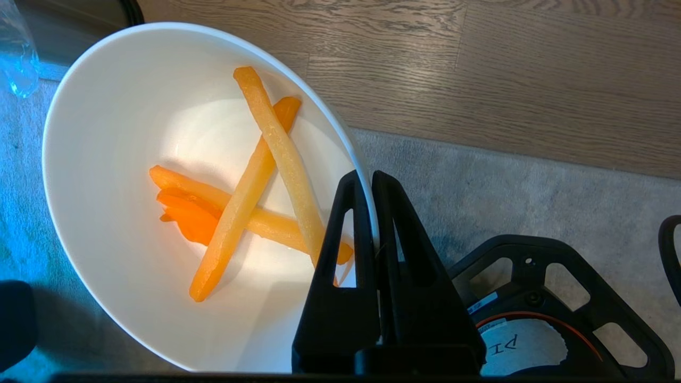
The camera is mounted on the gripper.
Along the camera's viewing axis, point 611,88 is 64 centimetres out.
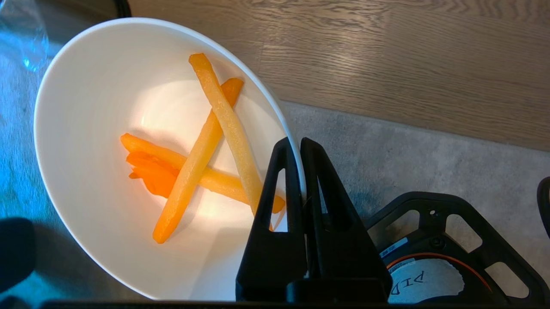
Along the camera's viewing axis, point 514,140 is 66 centimetres out.
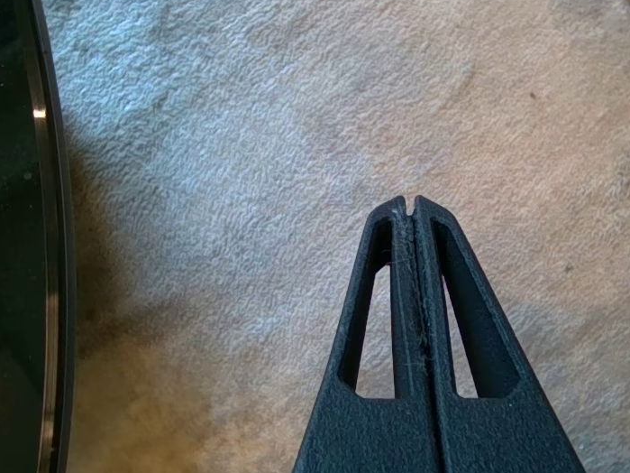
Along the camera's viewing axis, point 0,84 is 21 centimetres out.
